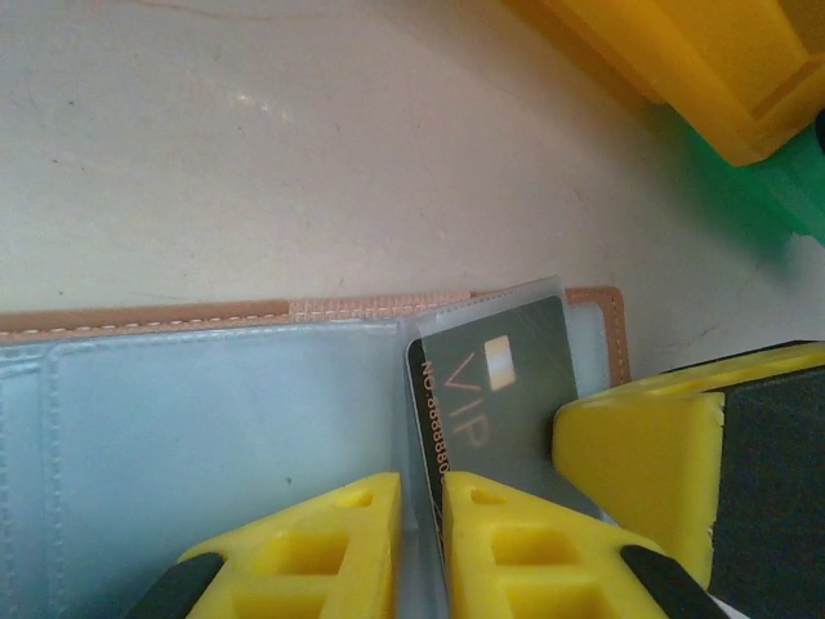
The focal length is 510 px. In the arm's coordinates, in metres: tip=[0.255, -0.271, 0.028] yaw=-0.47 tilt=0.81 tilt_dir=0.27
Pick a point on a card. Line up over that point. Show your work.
Card: at (496, 387)
Where the gripper would land: (398, 488)
Offset right in the image ≈ 0.026 m
Offset up in the image ≈ 0.019 m
Image right, in the arm's axes = (cos(yaw), sin(yaw)) = (cos(-0.47), sin(-0.47)) = (0.892, -0.453)
Image up, in the arm's axes = (-sin(yaw), cos(yaw)) = (0.453, 0.892)
Move = offset right × image right + offset up × image up = 0.026 × (0.892, -0.453) + 0.019 × (0.453, 0.892) = (0.032, 0.005) m
New position = tip + move = (0.255, -0.271) + (0.032, 0.005) = (0.287, -0.266) m
Distance to move = √(0.032² + 0.005²) = 0.032 m
Lined up to begin with (within 0.02 m)? 0.032 ≥ 0.02, so no
